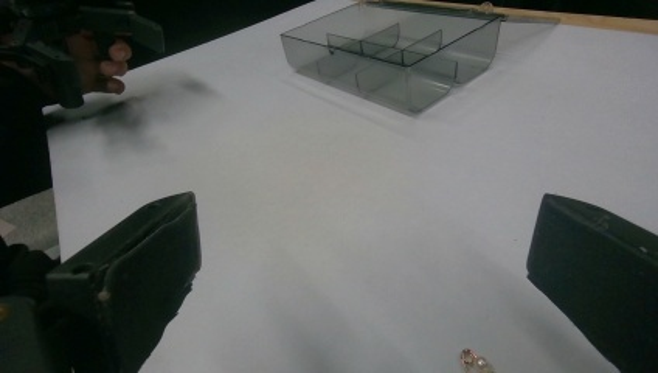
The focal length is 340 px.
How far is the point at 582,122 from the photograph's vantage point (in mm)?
235

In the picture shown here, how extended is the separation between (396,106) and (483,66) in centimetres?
9.9

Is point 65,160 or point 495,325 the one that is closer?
point 495,325

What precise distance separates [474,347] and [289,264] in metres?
0.099

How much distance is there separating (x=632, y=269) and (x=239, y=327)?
154mm

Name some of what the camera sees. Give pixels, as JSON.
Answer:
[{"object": "clear box", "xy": [396, 53]}]

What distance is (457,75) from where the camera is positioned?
0.289 m

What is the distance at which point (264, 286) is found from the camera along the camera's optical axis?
7.13 inches

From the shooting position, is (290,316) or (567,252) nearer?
(567,252)

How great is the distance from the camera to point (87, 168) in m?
0.311

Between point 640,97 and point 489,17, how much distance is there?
0.136 meters

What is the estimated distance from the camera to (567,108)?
25.0cm

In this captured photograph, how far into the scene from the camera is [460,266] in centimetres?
16.9

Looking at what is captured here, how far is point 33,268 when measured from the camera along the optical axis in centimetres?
22.8

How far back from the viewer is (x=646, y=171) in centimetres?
19.3

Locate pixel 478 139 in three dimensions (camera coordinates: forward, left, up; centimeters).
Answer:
(24.1, -10.8, 3.5)

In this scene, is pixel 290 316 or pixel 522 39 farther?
pixel 522 39

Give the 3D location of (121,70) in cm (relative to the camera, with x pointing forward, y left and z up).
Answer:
(37.3, 23.0, 13.0)
